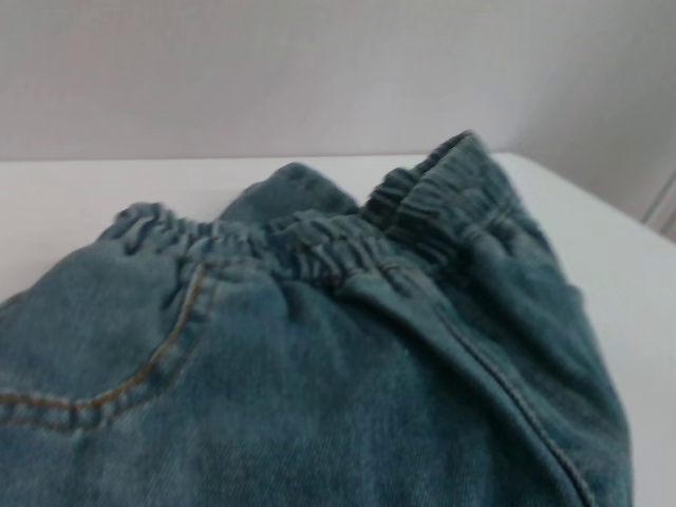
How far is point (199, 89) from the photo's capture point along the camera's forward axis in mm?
378

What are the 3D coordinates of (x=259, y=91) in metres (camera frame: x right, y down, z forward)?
(-0.045, -0.105, 0.409)

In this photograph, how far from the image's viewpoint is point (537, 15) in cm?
57.5

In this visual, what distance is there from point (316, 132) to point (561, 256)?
19.9 centimetres

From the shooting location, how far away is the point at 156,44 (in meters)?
0.34

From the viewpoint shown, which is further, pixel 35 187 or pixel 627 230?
pixel 627 230

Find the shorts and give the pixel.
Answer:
(316, 391)

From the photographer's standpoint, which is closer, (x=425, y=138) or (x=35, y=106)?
(x=35, y=106)

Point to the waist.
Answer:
(316, 247)

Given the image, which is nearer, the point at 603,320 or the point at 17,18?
the point at 17,18

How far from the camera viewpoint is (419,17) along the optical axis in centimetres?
47.1

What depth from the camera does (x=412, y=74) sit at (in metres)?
0.51

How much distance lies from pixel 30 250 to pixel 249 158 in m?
0.18

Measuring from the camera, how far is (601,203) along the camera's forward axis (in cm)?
62.4

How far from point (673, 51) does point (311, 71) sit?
63.8 cm

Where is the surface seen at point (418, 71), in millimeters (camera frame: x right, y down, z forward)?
(69, -146, 508)

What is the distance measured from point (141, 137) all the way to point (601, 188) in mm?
800

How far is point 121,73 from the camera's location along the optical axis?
0.34 metres

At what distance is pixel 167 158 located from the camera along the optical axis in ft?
1.29
